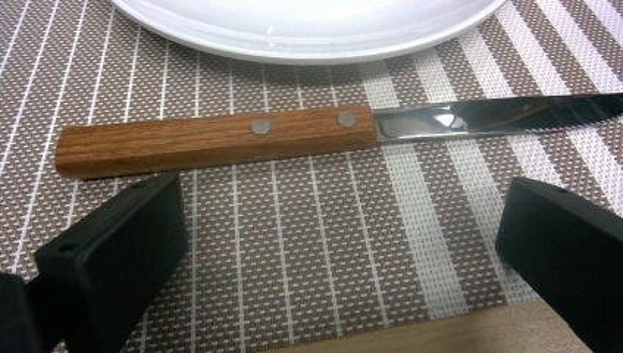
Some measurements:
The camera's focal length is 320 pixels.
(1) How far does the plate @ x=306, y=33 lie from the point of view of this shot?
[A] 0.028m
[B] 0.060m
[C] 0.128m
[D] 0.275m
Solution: C
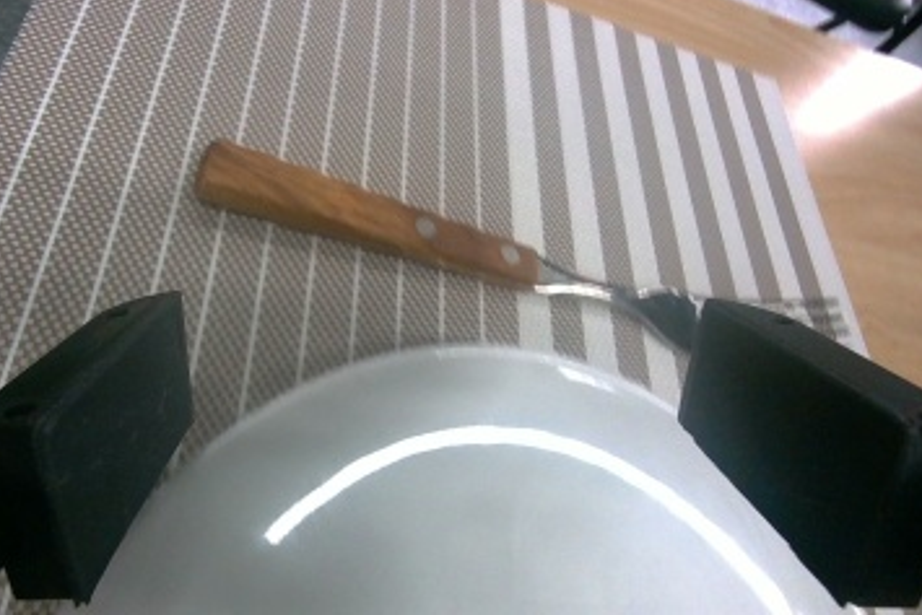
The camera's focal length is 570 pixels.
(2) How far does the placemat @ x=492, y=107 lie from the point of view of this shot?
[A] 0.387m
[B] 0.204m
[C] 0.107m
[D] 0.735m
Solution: B
